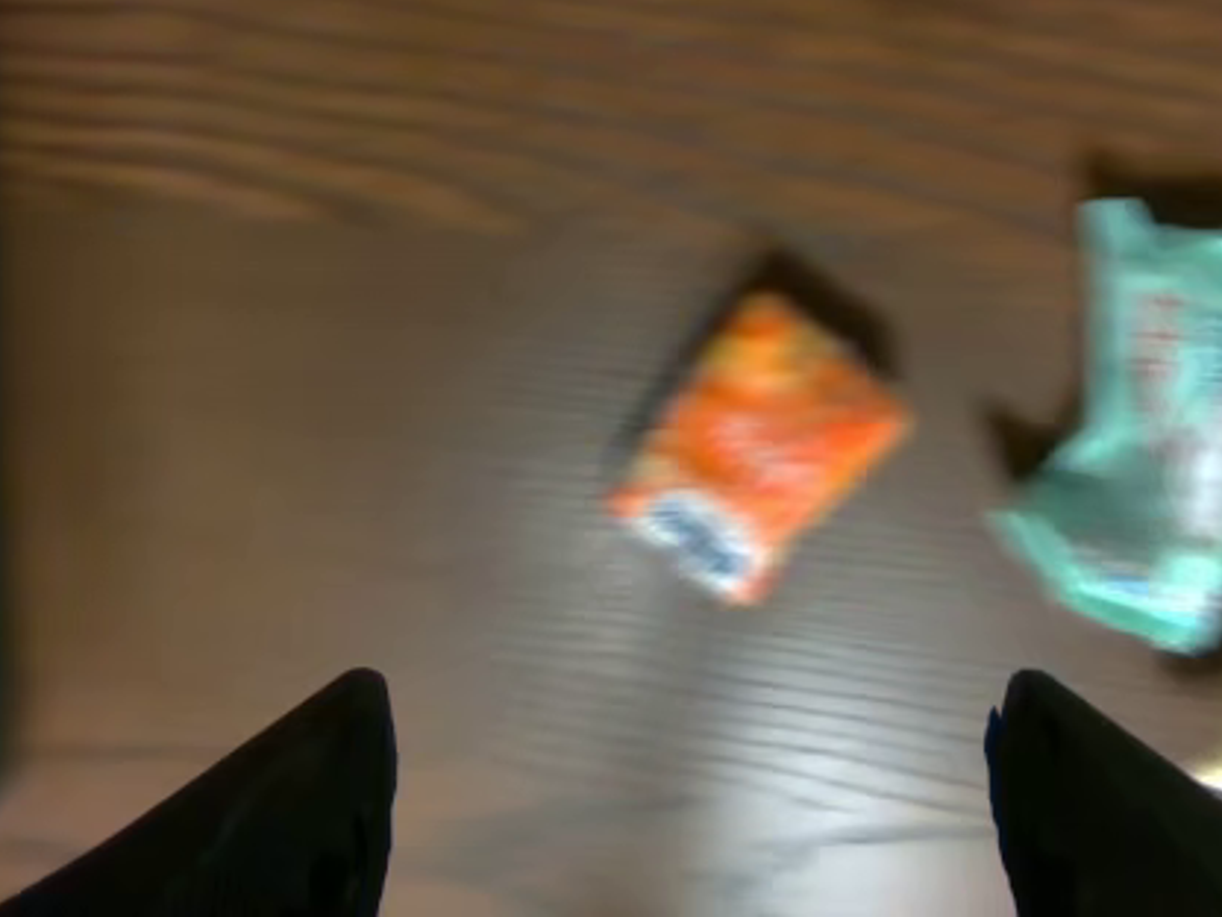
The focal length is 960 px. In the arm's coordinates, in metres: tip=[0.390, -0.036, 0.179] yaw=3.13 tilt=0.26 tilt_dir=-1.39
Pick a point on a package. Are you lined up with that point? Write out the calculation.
Package: pixel (779, 427)
Going straight down, the gripper lands at: (711, 392)
Error right in the image ≈ 0.018 m
Error up in the image ≈ -0.008 m
Image right, in the arm's axes = (cos(yaw), sin(yaw)) = (cos(3.13), sin(3.13)) = (-1.000, 0.012)
Image up, in the arm's axes = (-sin(yaw), cos(yaw)) = (-0.012, -1.000)
Move = error right × image right + error up × image up = 0.018 × (-1.000, 0.012) + (-0.008) × (-0.012, -1.000) = (-0.018, 0.008) m
New position = tip + move = (0.390, -0.036) + (-0.018, 0.008) = (0.372, -0.028) m
Distance to move = √((-0.018)² + 0.008²) = 0.01970 m
Lined up (within 0.02 m)? 0.01970 < 0.02, so yes
